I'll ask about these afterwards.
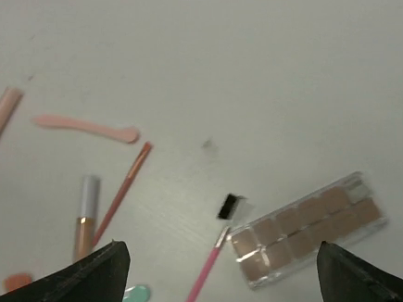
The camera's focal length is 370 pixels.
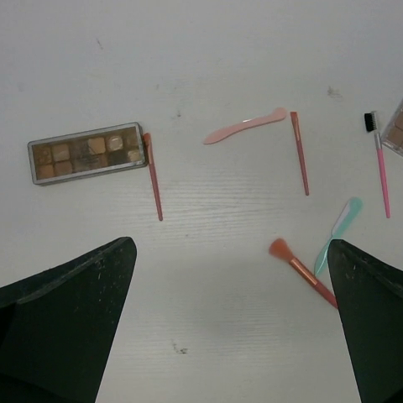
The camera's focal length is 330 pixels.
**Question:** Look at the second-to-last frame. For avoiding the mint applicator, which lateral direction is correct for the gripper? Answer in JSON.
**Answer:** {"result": "right"}

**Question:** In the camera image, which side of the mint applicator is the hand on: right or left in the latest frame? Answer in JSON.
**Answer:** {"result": "left"}

